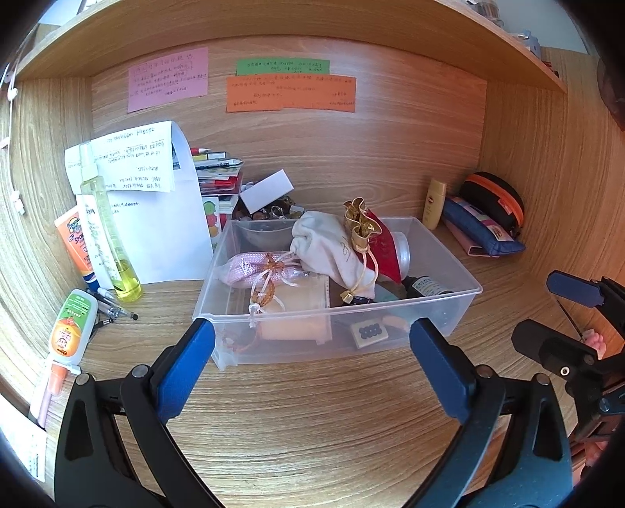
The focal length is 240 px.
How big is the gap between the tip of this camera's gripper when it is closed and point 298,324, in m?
0.048

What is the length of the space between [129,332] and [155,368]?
22.5 cm

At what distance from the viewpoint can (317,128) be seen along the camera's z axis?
353 millimetres

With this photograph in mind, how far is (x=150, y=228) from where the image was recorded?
25.4cm

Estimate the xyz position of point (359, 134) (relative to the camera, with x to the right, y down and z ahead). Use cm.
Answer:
(8.0, -20.3, 37.0)

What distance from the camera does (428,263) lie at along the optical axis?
280 millimetres

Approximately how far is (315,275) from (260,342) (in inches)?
2.88

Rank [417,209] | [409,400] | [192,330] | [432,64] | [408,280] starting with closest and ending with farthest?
[192,330] < [409,400] < [408,280] < [432,64] < [417,209]

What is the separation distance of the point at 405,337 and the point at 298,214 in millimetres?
222

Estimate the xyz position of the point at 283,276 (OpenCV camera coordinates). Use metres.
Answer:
(-0.024, 0.019, 0.200)

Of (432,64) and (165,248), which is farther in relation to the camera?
(432,64)

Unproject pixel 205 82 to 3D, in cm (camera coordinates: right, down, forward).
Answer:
(-16.4, -26.1, 27.0)

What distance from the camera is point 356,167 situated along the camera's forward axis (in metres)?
0.401

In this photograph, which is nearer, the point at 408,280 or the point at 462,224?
the point at 408,280

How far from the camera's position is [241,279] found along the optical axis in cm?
20.5

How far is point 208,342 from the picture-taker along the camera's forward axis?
100 millimetres

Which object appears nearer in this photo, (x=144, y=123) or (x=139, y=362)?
(x=139, y=362)

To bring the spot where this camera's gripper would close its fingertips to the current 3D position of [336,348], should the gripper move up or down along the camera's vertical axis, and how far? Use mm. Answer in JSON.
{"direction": "down", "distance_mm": 51}

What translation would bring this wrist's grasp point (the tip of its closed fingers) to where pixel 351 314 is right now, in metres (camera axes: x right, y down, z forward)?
(0.030, 0.011, 0.043)

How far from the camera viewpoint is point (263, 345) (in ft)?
0.611

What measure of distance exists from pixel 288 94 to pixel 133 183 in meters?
0.258

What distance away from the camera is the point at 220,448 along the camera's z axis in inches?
5.19

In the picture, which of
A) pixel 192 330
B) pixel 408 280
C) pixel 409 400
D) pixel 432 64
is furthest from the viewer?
pixel 432 64

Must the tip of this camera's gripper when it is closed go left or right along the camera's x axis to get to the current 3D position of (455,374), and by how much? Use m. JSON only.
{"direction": "right", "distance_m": 0.049}

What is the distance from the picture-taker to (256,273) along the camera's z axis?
202mm

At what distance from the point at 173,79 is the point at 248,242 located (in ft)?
0.963

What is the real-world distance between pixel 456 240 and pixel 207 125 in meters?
0.491
